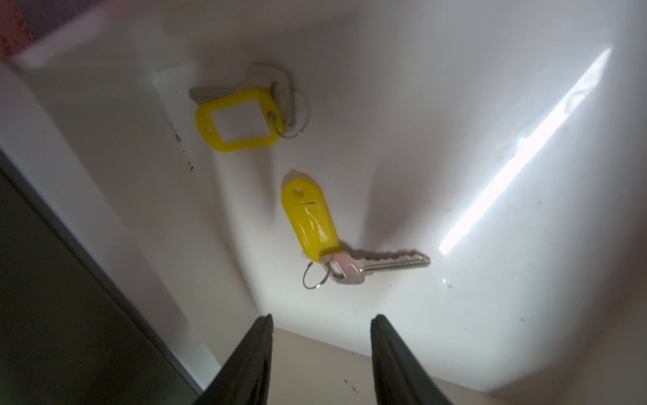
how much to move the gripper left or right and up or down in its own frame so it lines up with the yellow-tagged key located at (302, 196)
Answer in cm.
left: 0.9 centimetres, up: 4.0 centimetres
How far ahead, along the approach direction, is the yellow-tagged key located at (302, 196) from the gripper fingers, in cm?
3.4 centimetres
